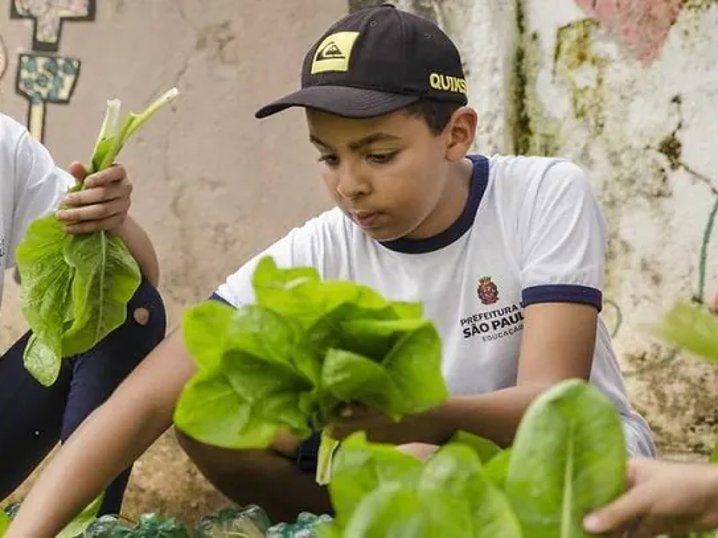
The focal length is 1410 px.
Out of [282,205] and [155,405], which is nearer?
[155,405]

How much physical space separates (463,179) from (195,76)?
5.55ft

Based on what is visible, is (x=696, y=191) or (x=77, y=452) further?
(x=696, y=191)

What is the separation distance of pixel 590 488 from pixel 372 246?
1146mm

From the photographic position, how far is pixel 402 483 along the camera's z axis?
4.94 feet

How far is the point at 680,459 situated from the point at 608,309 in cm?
43

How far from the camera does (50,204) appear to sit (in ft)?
9.89

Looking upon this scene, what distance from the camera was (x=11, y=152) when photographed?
304 cm

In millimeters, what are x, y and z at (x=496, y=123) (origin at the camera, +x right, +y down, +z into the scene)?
(370, -391, 3780)

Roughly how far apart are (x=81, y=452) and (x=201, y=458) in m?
0.47

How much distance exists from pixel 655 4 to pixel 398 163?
5.25 ft

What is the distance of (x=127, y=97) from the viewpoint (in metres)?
4.14

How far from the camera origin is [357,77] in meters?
2.34

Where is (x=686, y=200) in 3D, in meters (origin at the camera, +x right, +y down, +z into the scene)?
(0.85, -0.18, 3.65)

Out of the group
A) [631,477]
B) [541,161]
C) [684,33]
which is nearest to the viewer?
[631,477]

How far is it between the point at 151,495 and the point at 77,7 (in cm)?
146

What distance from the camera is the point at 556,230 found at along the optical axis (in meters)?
2.46

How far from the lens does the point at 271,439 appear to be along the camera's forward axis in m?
1.73

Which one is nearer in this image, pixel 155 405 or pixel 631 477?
pixel 631 477

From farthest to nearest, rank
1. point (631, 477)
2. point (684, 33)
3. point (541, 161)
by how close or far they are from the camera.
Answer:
point (684, 33) > point (541, 161) > point (631, 477)

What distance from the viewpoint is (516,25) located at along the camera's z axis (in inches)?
151

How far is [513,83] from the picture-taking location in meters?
3.83

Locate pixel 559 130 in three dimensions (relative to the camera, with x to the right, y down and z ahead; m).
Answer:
(0.54, -0.37, 3.77)
